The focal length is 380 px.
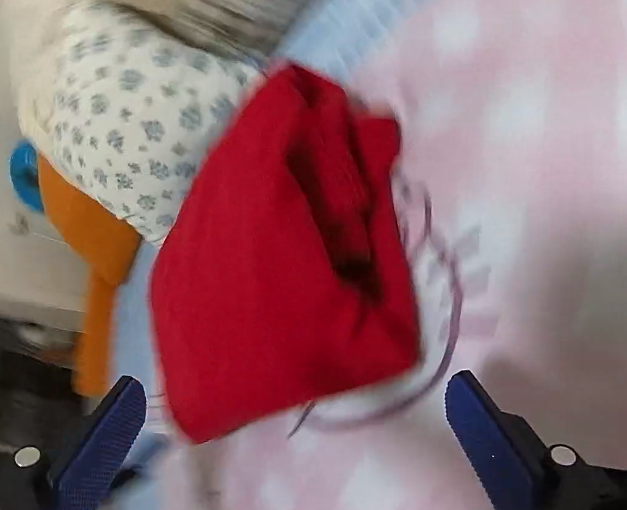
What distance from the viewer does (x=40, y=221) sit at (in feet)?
4.102

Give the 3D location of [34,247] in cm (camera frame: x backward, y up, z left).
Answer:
(-122.8, 3.9, 113.6)

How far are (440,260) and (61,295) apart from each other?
1.498 m

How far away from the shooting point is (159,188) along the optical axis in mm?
563

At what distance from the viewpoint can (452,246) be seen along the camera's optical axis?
0.165 meters

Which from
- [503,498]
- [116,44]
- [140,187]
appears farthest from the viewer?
[140,187]

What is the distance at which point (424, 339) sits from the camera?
17.2cm

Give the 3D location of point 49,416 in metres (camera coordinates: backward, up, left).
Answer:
(-2.096, -1.196, 1.963)

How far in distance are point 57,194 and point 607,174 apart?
111.0 centimetres

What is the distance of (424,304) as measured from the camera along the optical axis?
0.576 ft

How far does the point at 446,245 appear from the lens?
167 mm

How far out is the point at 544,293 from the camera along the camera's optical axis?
0.123 meters

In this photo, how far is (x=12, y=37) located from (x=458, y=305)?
112.1 cm

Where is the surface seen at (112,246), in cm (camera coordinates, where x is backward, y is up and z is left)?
(-95.1, 2.9, 56.3)

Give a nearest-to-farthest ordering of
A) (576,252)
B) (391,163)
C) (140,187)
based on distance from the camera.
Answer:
(576,252)
(391,163)
(140,187)

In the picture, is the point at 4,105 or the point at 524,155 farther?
the point at 4,105

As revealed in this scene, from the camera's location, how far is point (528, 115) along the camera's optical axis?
0.138m

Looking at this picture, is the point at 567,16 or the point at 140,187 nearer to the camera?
the point at 567,16

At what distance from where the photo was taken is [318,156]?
0.207 metres

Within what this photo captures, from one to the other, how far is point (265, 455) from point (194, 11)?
511 millimetres

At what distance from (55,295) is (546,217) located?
155.8 centimetres

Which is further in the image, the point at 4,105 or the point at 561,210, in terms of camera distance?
the point at 4,105

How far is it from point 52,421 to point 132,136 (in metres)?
2.717
